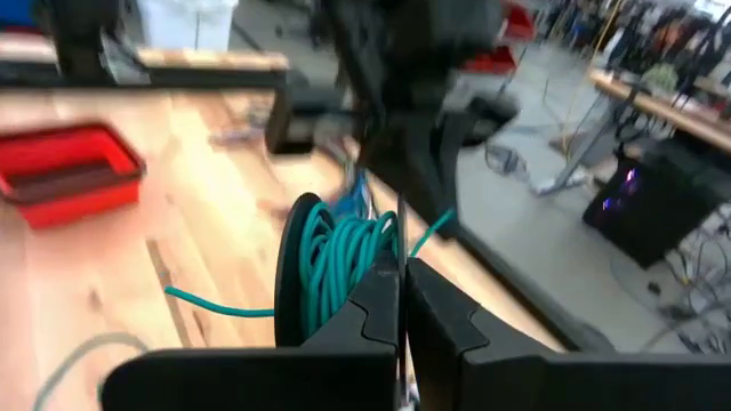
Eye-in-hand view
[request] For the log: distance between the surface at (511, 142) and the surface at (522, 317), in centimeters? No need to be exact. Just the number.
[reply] 277
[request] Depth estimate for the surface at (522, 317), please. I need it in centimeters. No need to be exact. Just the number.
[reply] 45
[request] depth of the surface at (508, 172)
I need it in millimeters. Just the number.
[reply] 2528
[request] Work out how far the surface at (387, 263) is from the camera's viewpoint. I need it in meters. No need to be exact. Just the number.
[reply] 0.10
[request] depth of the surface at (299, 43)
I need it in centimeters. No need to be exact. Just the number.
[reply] 330
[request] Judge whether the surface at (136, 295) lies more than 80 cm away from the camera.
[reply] No
